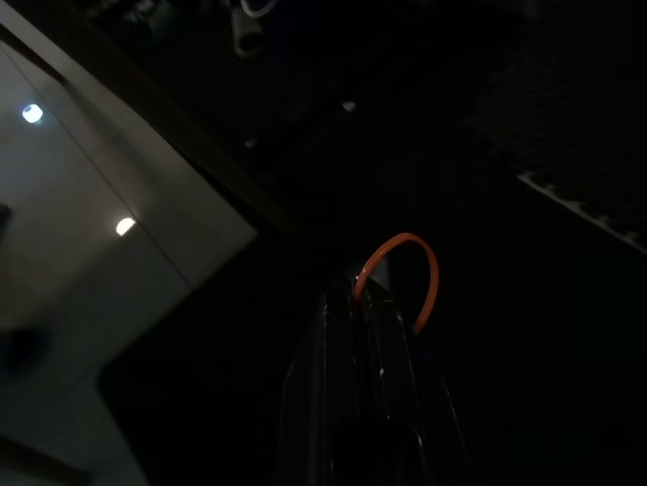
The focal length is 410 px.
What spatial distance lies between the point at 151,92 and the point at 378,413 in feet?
1.839

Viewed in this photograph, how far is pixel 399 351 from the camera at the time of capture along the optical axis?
0.248 ft

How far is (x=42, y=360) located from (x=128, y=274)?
0.830ft

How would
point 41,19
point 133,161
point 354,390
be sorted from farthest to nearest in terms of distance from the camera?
point 133,161, point 41,19, point 354,390

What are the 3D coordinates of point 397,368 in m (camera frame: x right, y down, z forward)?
(0.013, 0.022, 0.072)

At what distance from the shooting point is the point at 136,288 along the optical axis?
90.9cm

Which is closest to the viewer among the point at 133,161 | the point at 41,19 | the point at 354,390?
the point at 354,390

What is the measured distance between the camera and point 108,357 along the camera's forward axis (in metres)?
0.856

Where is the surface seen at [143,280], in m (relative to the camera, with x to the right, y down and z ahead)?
(-0.409, 0.084, 0.913)

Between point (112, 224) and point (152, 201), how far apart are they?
11.0 cm

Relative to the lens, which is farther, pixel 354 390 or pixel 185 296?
pixel 185 296

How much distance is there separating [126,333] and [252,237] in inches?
13.29

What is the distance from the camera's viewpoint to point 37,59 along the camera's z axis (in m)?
1.171

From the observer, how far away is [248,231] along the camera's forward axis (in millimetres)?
913

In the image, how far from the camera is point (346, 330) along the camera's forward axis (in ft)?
0.263

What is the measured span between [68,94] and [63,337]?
2.589 feet

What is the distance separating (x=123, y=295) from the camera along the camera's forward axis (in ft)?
2.977

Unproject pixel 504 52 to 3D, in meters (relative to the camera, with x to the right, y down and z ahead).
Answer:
(0.374, -0.398, 0.842)

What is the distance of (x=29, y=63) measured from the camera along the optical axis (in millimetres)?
1363

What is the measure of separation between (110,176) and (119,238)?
0.201 m

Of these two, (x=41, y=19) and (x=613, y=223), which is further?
(x=613, y=223)

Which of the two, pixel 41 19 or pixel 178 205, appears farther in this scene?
pixel 178 205

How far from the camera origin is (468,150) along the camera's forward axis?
35.50 inches
